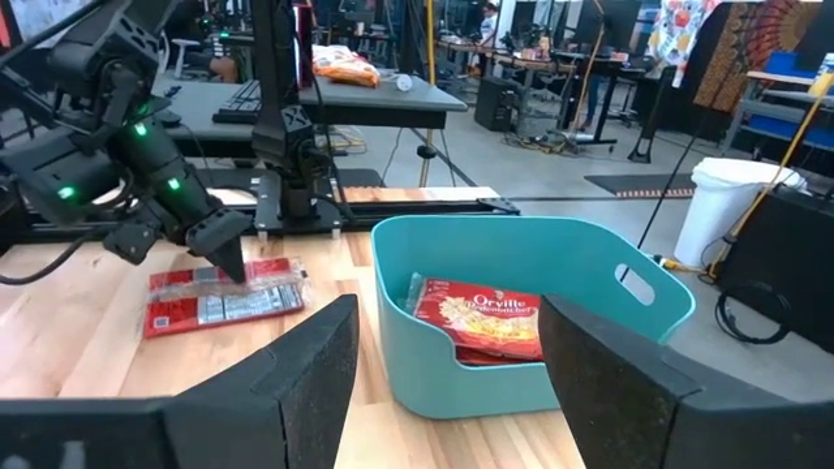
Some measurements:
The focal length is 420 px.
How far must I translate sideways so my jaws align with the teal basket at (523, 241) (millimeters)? About 117mm to the right.
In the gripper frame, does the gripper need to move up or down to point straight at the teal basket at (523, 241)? You'd move down.
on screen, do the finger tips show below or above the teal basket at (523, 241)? The finger tips appear below the teal basket at (523, 241) in the photo.
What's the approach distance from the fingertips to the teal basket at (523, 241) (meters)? Looks like 0.364m.
